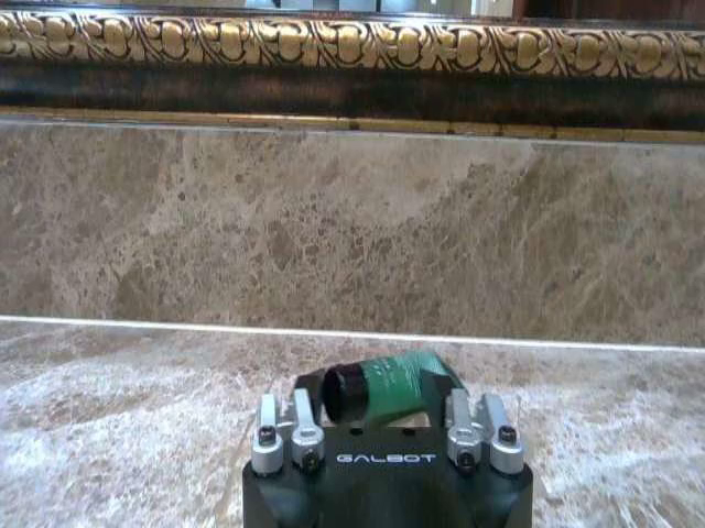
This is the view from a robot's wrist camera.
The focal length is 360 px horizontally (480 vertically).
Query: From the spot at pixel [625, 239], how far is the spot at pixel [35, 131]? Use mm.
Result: 453
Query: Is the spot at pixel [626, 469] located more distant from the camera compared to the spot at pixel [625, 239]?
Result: no
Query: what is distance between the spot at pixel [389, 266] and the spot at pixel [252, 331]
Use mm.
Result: 120
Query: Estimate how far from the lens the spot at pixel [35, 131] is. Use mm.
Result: 269
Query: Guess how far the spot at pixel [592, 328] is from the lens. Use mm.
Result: 290
